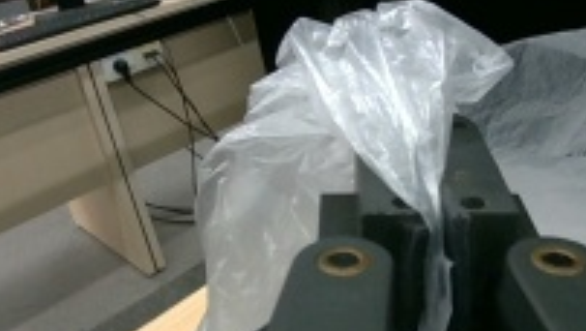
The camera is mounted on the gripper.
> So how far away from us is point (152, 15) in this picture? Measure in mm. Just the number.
1332
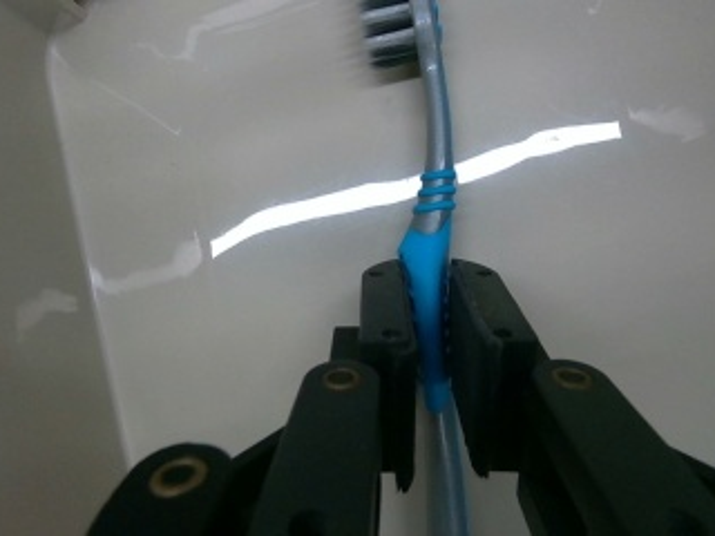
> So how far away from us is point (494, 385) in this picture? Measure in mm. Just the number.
70
